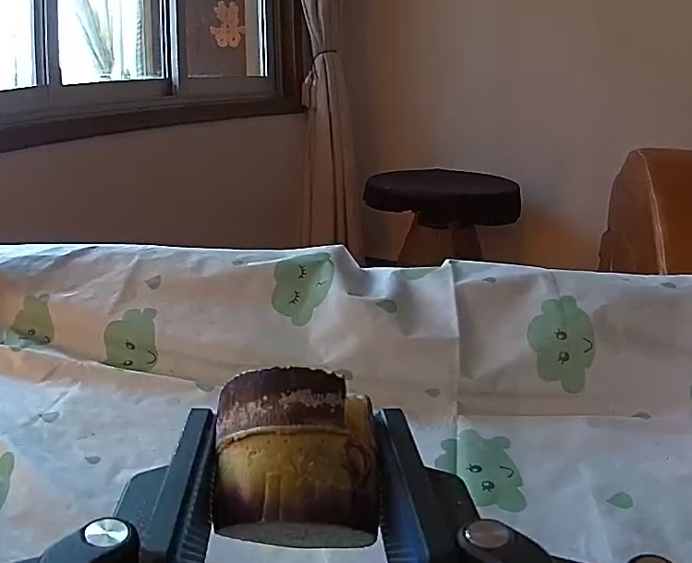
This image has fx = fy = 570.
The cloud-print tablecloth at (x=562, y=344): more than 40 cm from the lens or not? no
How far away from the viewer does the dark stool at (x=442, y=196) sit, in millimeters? That's 1934 mm.
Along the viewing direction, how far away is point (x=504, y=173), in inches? 92.4 in, roughly.
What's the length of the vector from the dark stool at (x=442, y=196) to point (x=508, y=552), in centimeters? Best guess: 191.5 cm.
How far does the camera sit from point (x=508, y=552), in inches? 2.9 in from the camera.
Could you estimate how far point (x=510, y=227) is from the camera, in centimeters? Depth: 239.5 cm.
